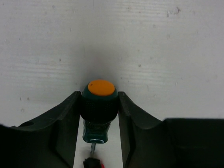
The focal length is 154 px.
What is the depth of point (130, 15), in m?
0.132
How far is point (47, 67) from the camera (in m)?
0.145
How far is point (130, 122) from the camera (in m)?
0.075
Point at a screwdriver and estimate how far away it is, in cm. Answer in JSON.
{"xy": [98, 106], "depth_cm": 11.9}
